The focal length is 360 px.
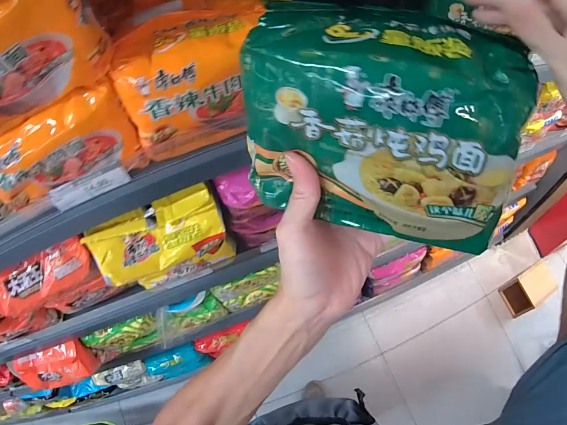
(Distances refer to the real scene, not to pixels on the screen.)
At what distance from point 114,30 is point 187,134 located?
15.7cm

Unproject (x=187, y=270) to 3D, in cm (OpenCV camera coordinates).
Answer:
(-17.6, 10.5, 63.5)

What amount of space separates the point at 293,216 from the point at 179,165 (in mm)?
215

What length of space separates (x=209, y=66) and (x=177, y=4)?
0.122 metres

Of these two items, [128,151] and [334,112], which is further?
[128,151]

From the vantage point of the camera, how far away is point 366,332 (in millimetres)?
1474

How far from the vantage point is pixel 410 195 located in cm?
22.8

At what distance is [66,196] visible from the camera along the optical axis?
0.374 meters

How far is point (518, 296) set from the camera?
4.961 feet

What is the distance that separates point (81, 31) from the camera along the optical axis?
0.786ft

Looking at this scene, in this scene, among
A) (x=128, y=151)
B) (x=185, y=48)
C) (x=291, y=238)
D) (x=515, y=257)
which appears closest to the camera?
(x=291, y=238)

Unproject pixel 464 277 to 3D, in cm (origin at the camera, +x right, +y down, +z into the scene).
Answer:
(87.9, 31.1, 155.7)

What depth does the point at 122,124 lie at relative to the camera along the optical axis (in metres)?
0.341

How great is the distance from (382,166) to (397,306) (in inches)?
56.44

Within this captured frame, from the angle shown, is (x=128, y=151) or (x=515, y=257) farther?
(x=515, y=257)

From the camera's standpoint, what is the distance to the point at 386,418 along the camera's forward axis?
131.3 centimetres

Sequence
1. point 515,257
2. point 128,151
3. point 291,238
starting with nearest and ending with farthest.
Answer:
point 291,238
point 128,151
point 515,257

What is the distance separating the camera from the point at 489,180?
200mm

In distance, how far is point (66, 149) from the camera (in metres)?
0.320

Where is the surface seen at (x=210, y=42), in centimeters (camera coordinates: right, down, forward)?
(-7.2, -16.7, 31.8)

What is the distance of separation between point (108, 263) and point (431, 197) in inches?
16.33

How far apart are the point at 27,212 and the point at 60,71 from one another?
0.200 m
